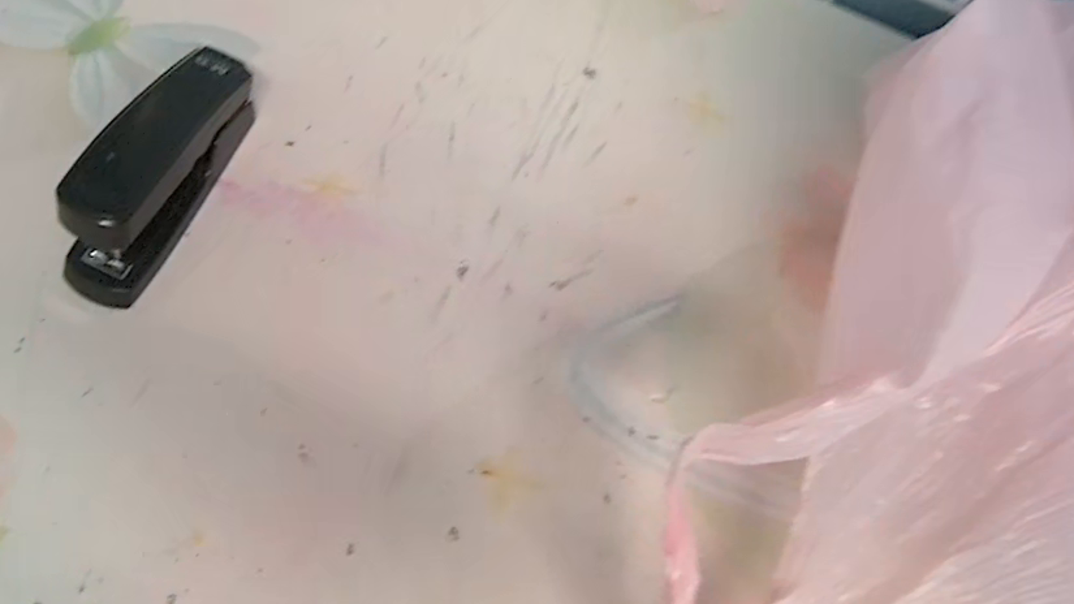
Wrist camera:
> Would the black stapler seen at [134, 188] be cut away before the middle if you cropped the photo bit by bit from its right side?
no
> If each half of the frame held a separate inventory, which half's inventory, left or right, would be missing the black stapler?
right
